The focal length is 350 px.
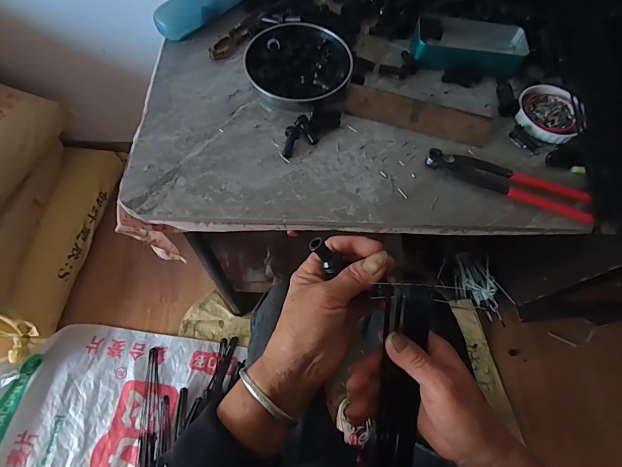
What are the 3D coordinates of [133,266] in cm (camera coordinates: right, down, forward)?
(-57.9, 10.6, 113.6)

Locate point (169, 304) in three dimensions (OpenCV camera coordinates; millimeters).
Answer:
(-453, 228, 1120)

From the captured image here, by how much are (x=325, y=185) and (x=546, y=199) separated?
260 millimetres

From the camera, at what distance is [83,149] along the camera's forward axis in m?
1.21

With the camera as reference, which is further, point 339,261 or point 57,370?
point 57,370

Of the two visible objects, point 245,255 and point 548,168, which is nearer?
point 548,168

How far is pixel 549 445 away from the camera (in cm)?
100.8

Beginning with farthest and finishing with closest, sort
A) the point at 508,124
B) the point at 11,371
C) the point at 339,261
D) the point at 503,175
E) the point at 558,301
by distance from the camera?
the point at 558,301 > the point at 11,371 > the point at 508,124 > the point at 503,175 > the point at 339,261

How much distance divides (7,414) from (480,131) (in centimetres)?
129.8

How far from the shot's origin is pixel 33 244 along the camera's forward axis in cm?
97.5

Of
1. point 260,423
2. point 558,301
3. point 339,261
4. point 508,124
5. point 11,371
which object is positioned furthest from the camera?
point 558,301

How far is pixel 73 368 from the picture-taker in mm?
1011

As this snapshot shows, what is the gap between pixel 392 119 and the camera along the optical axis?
45.1 centimetres

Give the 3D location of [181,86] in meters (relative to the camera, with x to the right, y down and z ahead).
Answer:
(-0.173, -0.195, 0.465)

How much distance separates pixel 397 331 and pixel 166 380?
3.032 ft

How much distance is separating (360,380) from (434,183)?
0.814 ft

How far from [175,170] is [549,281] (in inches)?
37.19

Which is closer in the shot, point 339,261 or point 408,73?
point 339,261

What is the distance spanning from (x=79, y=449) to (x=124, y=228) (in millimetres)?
885

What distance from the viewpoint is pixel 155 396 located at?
978 millimetres

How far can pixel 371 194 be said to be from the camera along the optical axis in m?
0.41

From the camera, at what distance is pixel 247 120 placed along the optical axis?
449 mm

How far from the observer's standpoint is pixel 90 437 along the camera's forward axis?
0.95 metres
